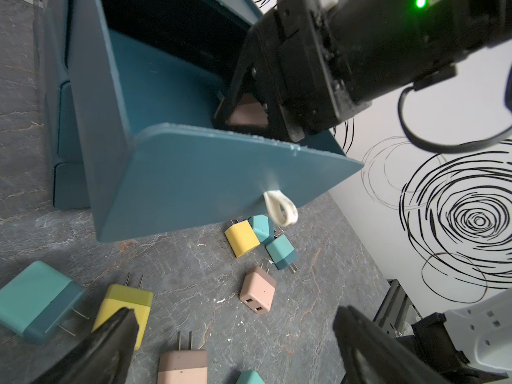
Suppose you skip the dusty pink cube-shaped plug seen at (257, 288) except when it is farther from the camera than the teal plug seen at (31, 304). Do you skip the dusty pink cube-shaped plug seen at (257, 288)? Return JSON.
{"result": "no"}
Should someone push the teal plug seen at (31, 304) leftward, as the camera sees it, to bring it within the gripper's reach? Return JSON.
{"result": "no"}
After rotating the image 180 degrees, is the teal plug seen at (31, 304) on the right or left of the dusty pink cube-shaped plug seen at (257, 288)? Return JSON.
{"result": "right"}
